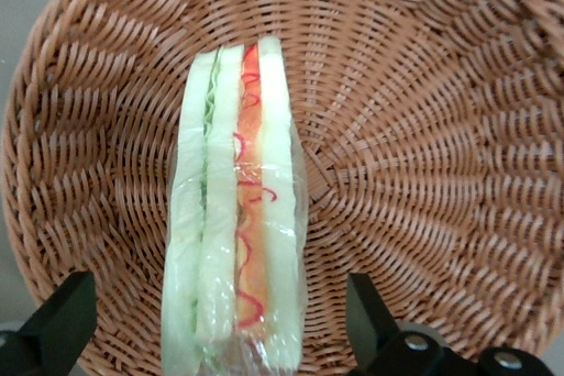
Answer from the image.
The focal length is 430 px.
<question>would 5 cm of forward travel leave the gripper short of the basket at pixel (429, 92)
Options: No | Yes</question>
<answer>Yes</answer>
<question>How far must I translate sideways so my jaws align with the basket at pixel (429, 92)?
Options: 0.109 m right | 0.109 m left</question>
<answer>0.109 m right</answer>
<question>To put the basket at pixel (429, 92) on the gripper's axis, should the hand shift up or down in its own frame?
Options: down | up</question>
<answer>up</answer>
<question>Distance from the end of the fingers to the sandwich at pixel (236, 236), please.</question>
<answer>0.020 m</answer>
